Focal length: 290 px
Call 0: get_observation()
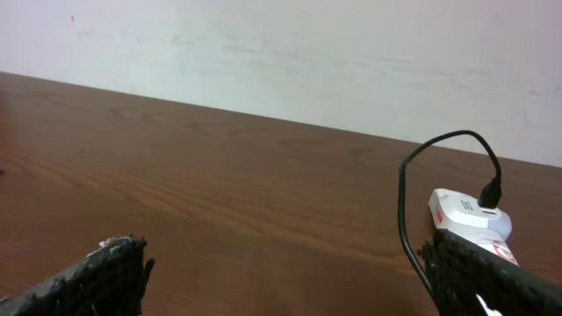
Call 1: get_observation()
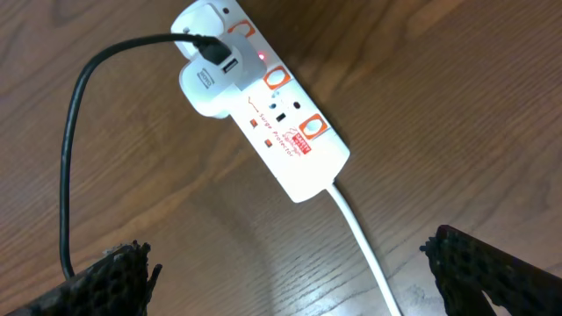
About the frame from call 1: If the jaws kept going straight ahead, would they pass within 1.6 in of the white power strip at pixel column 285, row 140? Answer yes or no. Yes.
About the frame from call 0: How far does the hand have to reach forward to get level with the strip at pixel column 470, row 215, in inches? 7.3 in.
